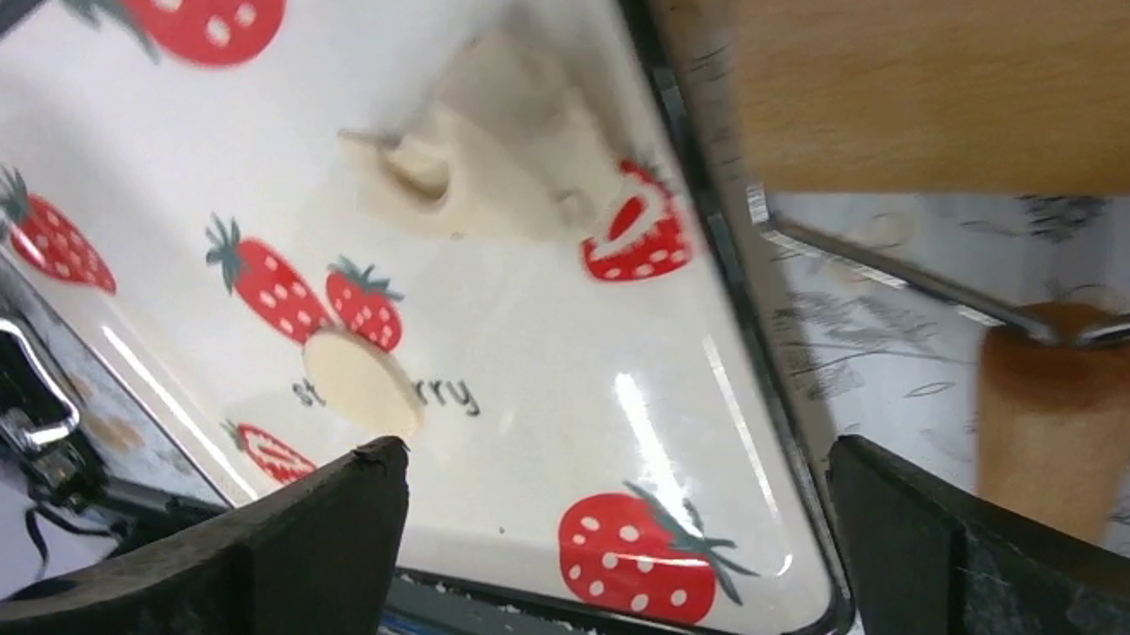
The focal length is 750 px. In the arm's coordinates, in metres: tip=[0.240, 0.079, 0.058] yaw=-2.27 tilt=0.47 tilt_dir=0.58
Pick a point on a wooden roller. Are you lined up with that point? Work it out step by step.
Wooden roller: at (1007, 64)
Going straight down, the gripper lands at: (713, 297)
Offset right in the image ≈ 0.048 m
Offset up in the image ≈ 0.078 m
Image right, in the arm's axes = (cos(yaw), sin(yaw)) = (cos(-2.27), sin(-2.27)) = (-0.644, -0.765)
Image up, in the arm's axes = (-sin(yaw), cos(yaw)) = (0.765, -0.644)
Move = offset right * image right + offset up * image up = 0.048 * (-0.644, -0.765) + 0.078 * (0.765, -0.644) = (0.029, -0.087) m
Target = tip + move = (0.240, 0.079) + (0.029, -0.087) = (0.269, -0.008) m
Length of the move = sqrt(0.029^2 + (-0.087)^2) = 0.092 m
Lined up (within 0.02 m)? 0.092 >= 0.02, so no
